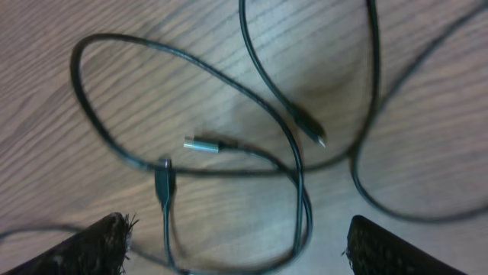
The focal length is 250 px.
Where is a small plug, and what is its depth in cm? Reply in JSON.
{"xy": [165, 178], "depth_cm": 22.9}
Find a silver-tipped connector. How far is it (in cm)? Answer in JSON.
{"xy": [197, 143], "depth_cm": 21.5}
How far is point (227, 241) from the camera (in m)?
0.239
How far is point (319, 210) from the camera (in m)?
0.214
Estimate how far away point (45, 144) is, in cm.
24.6
